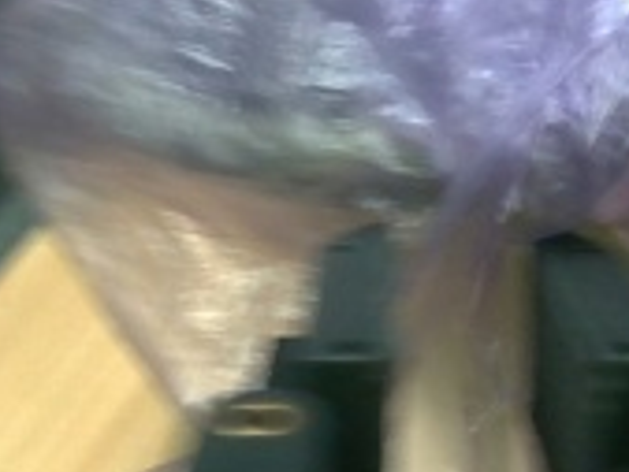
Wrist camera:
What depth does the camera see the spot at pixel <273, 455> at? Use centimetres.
That's 7.1 centimetres.
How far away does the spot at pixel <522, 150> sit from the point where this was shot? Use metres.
It's roughly 0.113 metres from the lens.
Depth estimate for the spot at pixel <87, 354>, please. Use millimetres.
That's 400 millimetres.
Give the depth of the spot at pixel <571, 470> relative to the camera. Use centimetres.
8.4 centimetres or so.
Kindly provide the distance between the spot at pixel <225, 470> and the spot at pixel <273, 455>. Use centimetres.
approx 0.4 centimetres
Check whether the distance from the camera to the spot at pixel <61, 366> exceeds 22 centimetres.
yes
